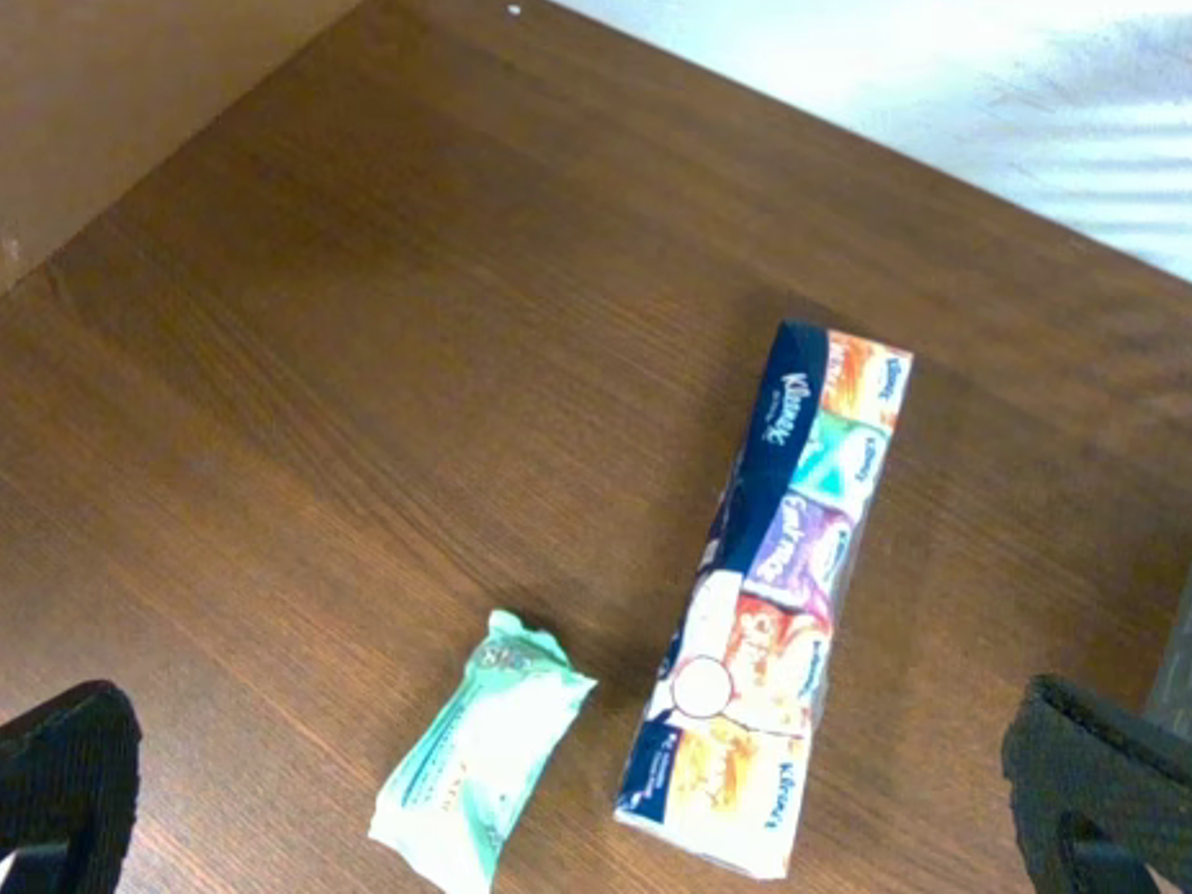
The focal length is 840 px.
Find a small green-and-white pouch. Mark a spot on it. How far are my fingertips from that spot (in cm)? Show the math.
Where the fingertips would meet: at (595, 728), depth ≈ 9.5 cm
Small green-and-white pouch: at (480, 756), depth ≈ 37.0 cm
Forward = object depth − fingertip depth = 37.0 − 9.5 = 27.5 cm
Right of the fingertips ≈ -5.4 cm
Down from the fingertips ≈ 11.0 cm
Distance = √(forward² + right² + down²) = √(27.5² + (-5.4)² + 11.0²) = 30.1 cm
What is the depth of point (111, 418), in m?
0.50
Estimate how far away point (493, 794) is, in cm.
37.4
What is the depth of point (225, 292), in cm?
54.5
